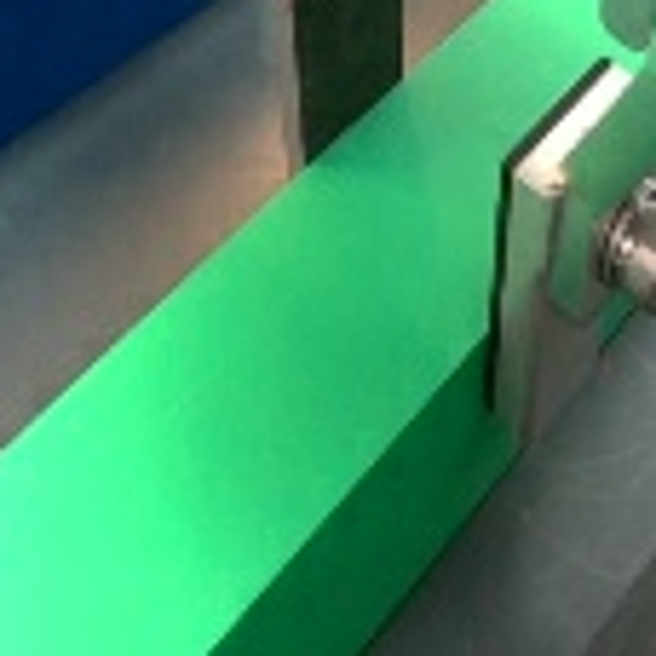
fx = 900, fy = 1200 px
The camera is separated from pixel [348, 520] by 12.6 cm.
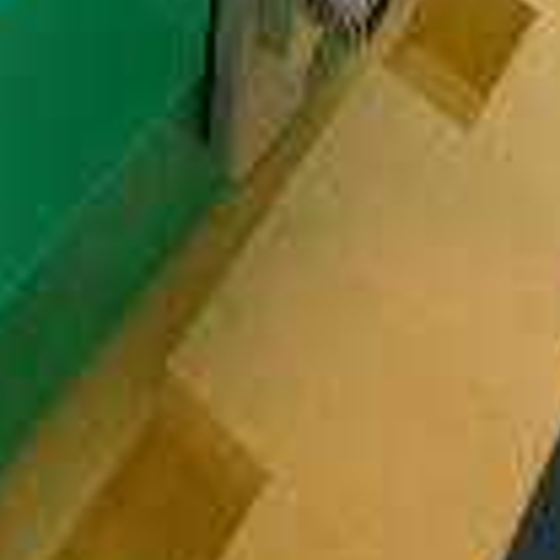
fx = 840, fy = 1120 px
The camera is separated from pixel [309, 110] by 18.8 cm.
